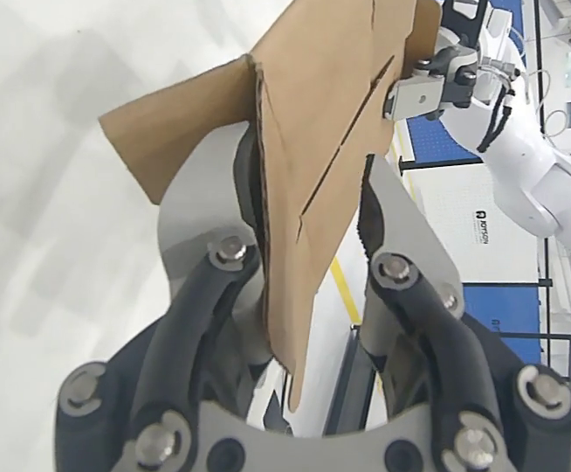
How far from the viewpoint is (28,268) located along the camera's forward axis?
0.227 m

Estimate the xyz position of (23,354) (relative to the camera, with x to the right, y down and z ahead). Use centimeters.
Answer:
(-13.2, 5.9, 22.7)

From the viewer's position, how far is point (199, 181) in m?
0.107

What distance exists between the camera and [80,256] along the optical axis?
0.254 m

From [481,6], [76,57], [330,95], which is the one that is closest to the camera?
[330,95]

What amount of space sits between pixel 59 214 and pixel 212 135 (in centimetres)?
16.0

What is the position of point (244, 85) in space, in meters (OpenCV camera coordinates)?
(-0.012, -0.045, 0.122)

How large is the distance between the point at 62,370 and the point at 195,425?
0.216m

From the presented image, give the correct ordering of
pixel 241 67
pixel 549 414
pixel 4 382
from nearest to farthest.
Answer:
1. pixel 549 414
2. pixel 241 67
3. pixel 4 382

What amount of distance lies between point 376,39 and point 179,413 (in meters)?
0.166

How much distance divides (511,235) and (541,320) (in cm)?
89.5

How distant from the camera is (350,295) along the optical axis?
7.820ft

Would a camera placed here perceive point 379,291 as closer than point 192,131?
Yes

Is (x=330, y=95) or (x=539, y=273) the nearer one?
(x=330, y=95)

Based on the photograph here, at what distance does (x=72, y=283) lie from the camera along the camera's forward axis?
0.252m

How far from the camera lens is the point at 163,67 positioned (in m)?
0.309

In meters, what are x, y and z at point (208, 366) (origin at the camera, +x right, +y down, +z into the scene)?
(-0.013, 0.023, 0.079)

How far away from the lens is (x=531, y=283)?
3696 mm

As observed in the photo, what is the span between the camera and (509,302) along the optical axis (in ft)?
12.580

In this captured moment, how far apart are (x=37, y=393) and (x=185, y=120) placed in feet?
0.611

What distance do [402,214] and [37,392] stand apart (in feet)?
0.726

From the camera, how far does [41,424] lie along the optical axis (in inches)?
9.34

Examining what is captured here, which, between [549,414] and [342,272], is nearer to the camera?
[549,414]
